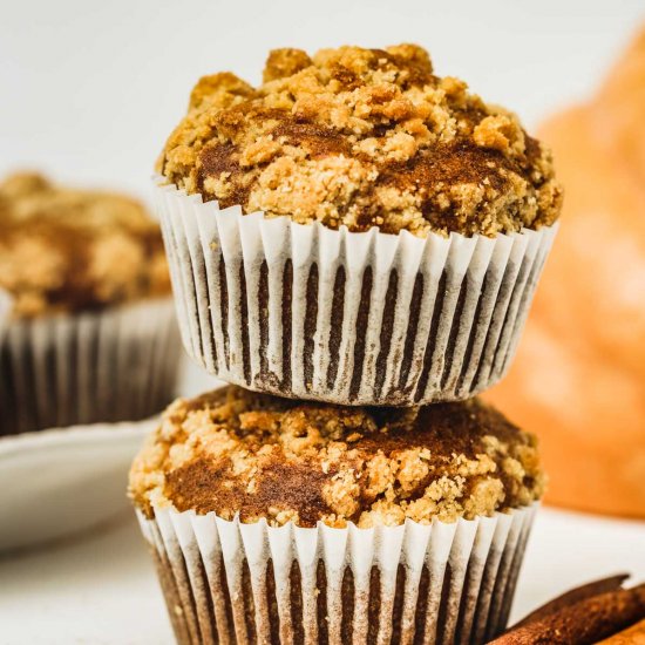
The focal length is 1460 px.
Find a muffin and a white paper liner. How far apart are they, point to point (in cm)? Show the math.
Muffin: pixel (353, 228), depth ≈ 24.2 cm
White paper liner: pixel (346, 305), depth ≈ 24.9 cm
Difference in the image plane ≈ 1.3 cm
Depth difference = 24.9 - 24.2 = 0.7 cm
Straight-line distance = √(difference in the image plane² + depth difference²) = √(1.3² + 0.7²) = 1.5 cm
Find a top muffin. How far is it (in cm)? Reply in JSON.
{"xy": [361, 147], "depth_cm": 24.7}
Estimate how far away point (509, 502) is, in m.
0.266
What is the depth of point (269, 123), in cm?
25.3
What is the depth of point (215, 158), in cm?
25.3
